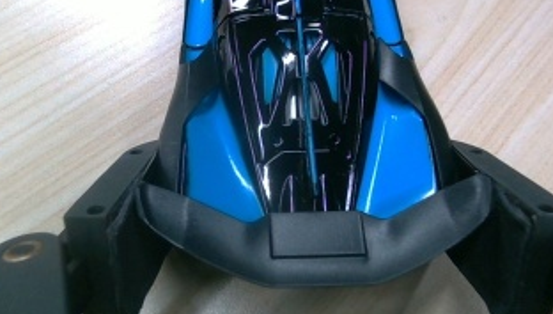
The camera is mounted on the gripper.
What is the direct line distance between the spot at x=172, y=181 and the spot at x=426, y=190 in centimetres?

4.9

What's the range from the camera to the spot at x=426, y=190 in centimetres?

7.6

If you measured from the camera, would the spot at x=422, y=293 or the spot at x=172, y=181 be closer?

spot at x=172, y=181

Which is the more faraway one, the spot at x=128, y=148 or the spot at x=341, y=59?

spot at x=128, y=148

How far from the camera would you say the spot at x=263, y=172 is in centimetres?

7.5

